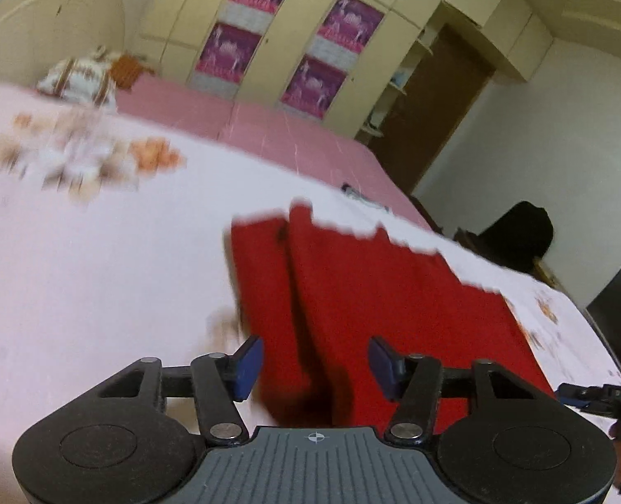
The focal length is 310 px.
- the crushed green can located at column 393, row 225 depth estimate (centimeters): not in frame
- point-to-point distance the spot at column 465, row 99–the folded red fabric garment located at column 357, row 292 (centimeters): 355.3
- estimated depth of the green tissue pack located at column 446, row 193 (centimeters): no green tissue pack visible
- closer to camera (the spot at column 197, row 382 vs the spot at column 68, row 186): spot at column 197, row 382
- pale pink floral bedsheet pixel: column 90, row 271
